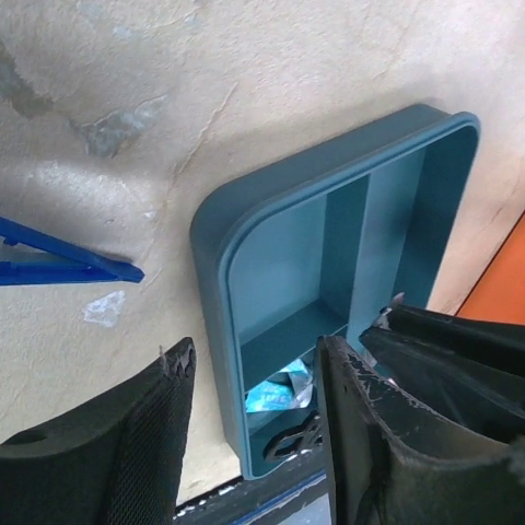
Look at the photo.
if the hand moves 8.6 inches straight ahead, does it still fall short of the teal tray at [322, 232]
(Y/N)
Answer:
N
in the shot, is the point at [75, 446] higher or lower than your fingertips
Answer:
lower
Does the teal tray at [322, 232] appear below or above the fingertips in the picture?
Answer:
above
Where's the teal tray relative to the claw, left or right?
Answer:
right
